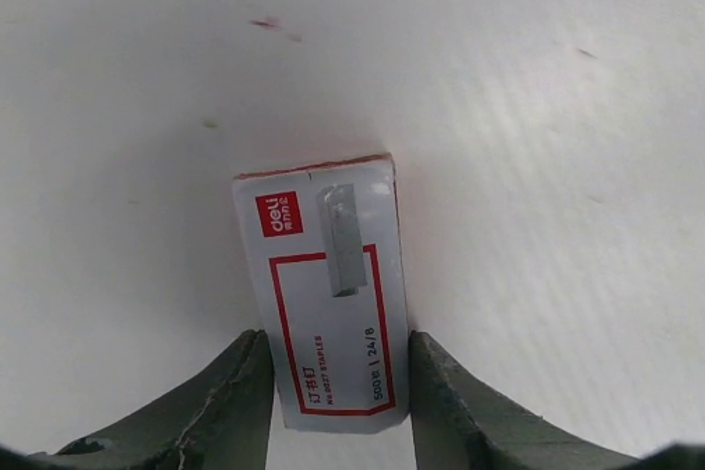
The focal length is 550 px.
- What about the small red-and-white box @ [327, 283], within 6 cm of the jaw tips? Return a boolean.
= True
